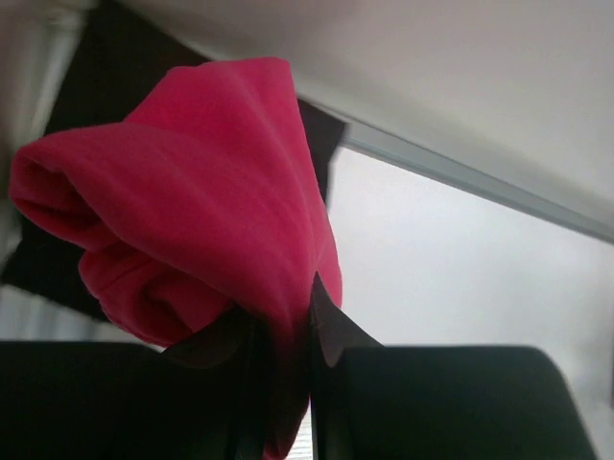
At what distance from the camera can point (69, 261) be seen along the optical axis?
0.253 meters

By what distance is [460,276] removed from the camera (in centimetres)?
47.7

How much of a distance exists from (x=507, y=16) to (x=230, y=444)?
0.317 m

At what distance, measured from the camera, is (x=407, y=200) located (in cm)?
43.1

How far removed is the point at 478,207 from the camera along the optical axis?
501 mm

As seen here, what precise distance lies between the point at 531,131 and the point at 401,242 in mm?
188

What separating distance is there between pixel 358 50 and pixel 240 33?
0.097m

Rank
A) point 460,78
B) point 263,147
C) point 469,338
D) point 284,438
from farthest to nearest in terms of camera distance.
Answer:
point 469,338, point 460,78, point 263,147, point 284,438

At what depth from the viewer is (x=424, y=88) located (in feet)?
1.166

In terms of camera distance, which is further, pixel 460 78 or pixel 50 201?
pixel 460 78

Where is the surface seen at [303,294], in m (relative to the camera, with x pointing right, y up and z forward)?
(-0.001, -0.018, 0.110)

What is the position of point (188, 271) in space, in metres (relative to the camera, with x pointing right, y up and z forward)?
(-0.033, -0.011, 0.105)

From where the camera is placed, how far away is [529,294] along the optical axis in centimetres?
56.1

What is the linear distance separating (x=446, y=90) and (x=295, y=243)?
30.6 centimetres

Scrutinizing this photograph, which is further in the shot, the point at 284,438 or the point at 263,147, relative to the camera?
the point at 263,147

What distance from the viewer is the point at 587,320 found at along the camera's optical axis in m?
0.660

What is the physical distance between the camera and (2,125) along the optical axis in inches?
9.38
